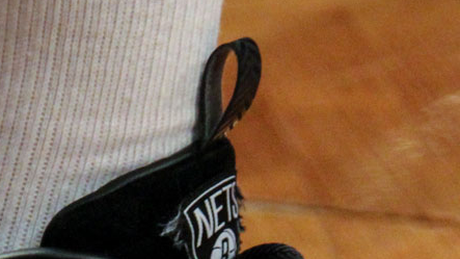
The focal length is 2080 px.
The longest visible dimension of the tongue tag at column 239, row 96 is 3.6 centimetres.
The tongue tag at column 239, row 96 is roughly 1.7 centimetres across.
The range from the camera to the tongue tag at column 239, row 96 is 65.9 centimetres.
